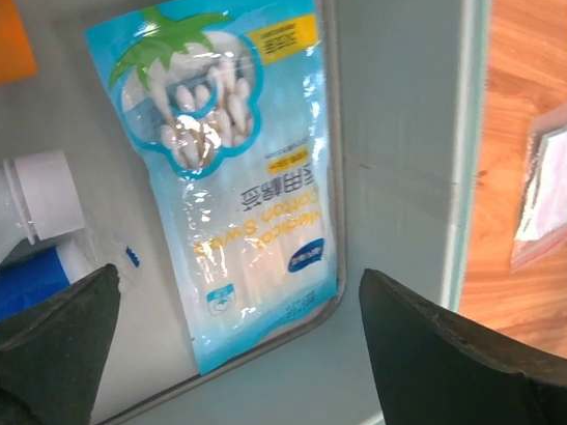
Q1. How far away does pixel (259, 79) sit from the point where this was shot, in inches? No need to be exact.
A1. Approx. 7 inches.

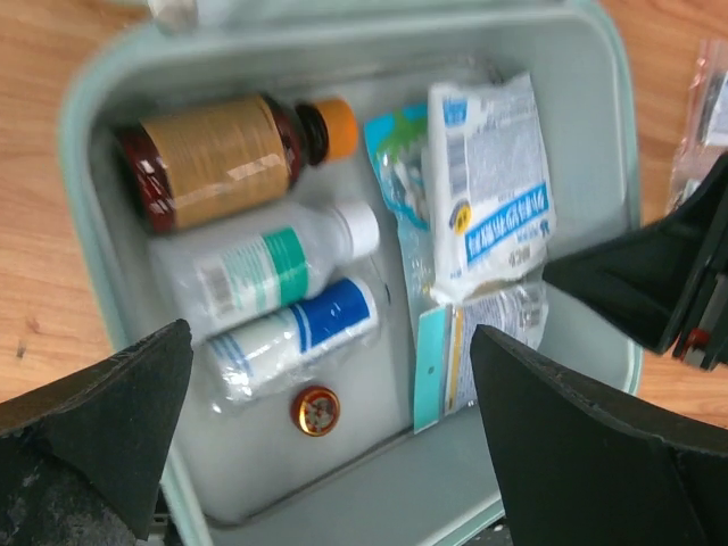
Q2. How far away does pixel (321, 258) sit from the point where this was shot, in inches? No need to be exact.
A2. Approx. 9 inches.

